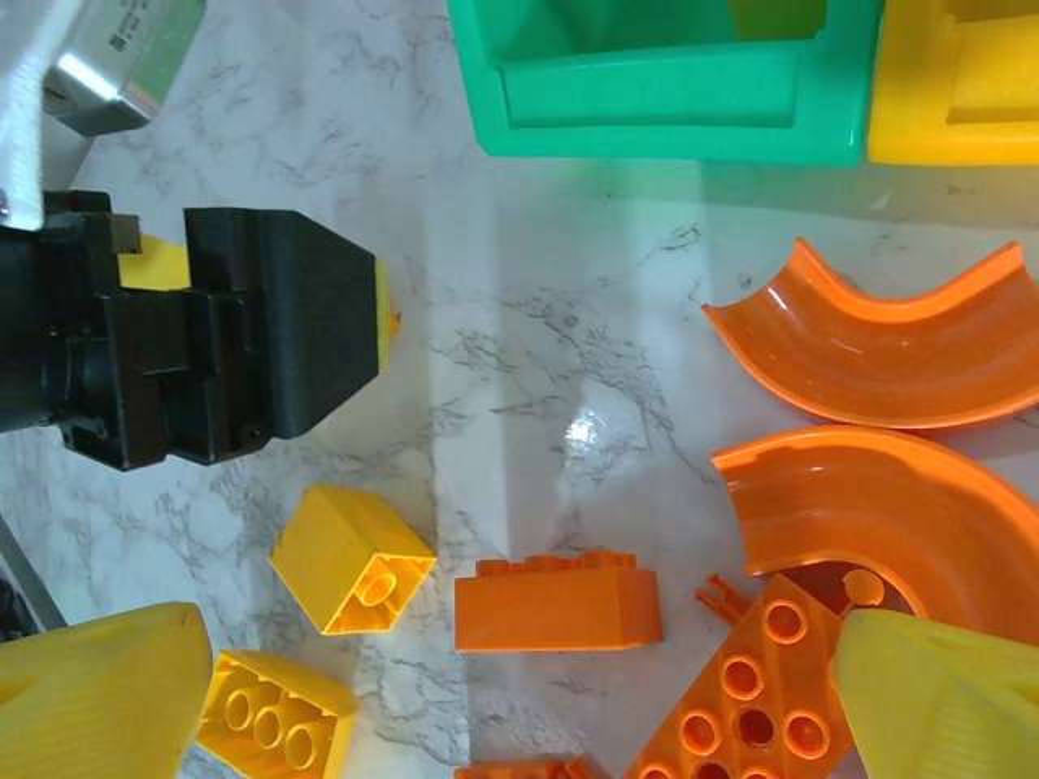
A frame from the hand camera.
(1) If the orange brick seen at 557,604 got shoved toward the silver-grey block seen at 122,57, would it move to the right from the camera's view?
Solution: no
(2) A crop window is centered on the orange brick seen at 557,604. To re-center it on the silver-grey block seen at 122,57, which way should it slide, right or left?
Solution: left
